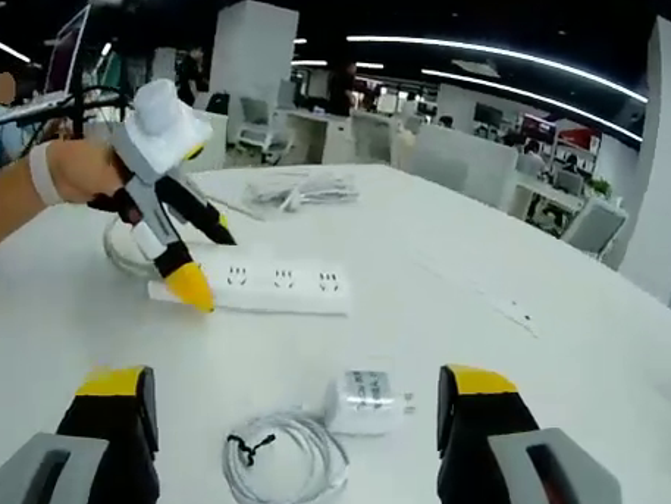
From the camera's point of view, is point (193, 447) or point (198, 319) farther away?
point (198, 319)
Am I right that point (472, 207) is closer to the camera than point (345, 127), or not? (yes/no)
yes
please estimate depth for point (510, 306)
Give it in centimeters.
38.1
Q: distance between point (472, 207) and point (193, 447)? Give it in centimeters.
86.4
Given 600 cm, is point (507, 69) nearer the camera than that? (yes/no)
yes
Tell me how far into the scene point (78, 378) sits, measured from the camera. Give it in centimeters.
16.1
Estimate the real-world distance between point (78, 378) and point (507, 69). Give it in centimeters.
571.9
